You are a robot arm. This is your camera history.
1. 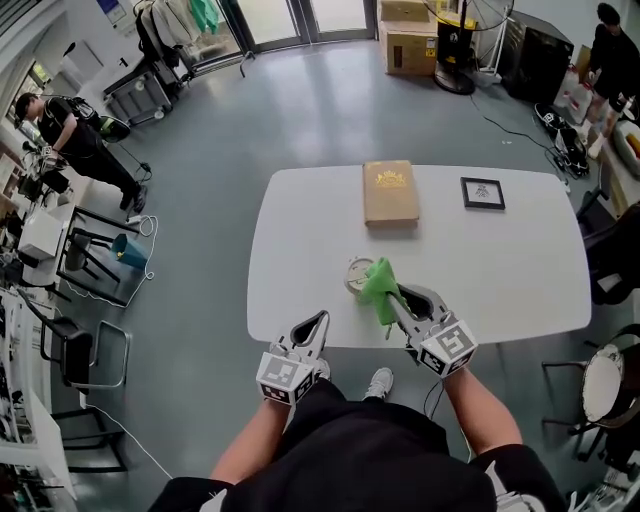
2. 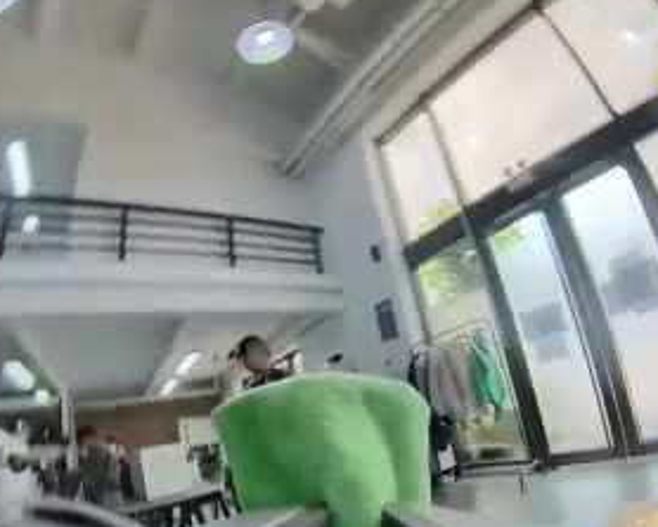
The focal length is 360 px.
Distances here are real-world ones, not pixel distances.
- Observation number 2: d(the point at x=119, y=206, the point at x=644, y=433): 5.53 meters
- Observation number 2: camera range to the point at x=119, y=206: 3.81 meters
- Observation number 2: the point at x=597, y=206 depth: 2.52 meters
